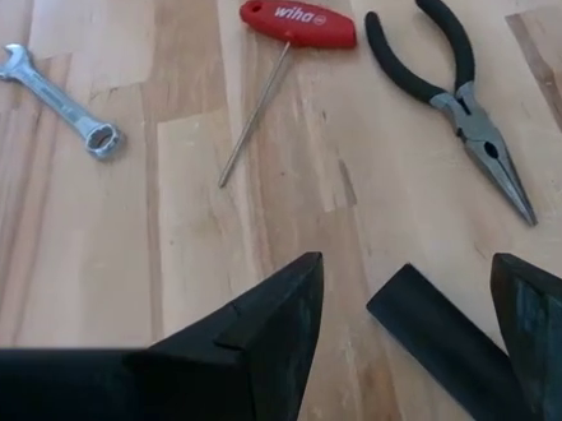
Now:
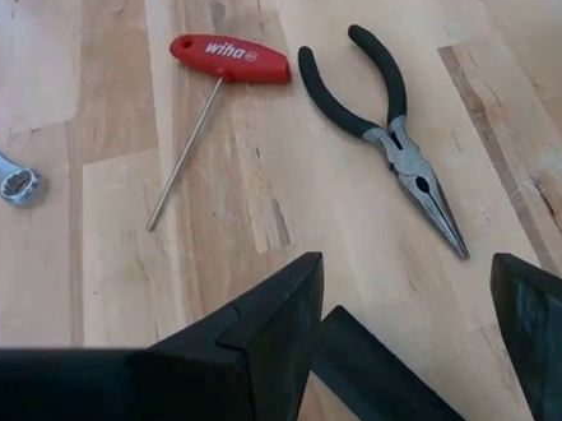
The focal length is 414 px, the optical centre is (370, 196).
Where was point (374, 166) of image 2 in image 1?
[441, 131]
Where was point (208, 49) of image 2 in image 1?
[277, 13]
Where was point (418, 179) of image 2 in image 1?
[487, 145]
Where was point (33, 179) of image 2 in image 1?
[114, 134]
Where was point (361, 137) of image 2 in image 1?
[428, 102]
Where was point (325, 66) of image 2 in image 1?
[392, 32]
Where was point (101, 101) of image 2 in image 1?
[173, 63]
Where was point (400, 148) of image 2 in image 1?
[469, 114]
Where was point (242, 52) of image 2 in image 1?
[311, 16]
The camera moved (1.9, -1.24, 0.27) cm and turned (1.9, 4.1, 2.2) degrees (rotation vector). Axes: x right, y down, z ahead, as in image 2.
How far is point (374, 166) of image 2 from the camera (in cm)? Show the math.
Match in image 1: (441, 131)
Lens distortion: small
Without the rotation = (441, 131) rotated by (-1.9, -4.1, -2.2) degrees = (408, 143)
Parallax in x = 408 - 374 = 34 px
Pixels from centre = 408 - 370 = 38 px
Depth = (focal length * move right - pixels from centre * move ahead) / parallax = (414 * 1.9 - 38 * 0.27) / 34 = (786.6 - 10.26) / 34 = 776.34 / 34 = 22.8 cm
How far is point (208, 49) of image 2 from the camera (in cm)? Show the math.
Match in image 1: (277, 13)
Lens distortion: small
Without the rotation = (277, 13) rotated by (-1.9, -4.1, -2.2) degrees = (240, 30)
Parallax in x = 240 - 208 = 32 px
Pixels from centre = 240 - 370 = -130 px
Depth = (focal length * move right - pixels from centre * move ahead) / parallax = (414 * 1.9 - (-130) * 0.27) / 32 = (786.6 - (-35.1)) / 32 = 821.7 / 32 = 25.7 cm
